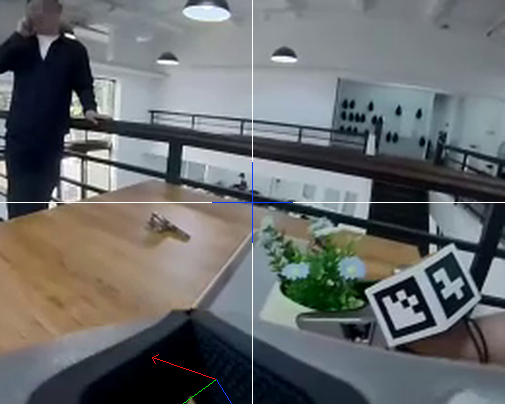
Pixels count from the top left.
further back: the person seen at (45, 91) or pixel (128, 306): The person seen at (45, 91)
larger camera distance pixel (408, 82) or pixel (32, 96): Pixel (408, 82)
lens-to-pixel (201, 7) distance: 2.56 m
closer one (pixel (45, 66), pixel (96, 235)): Pixel (96, 235)
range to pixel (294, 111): 6.73 m
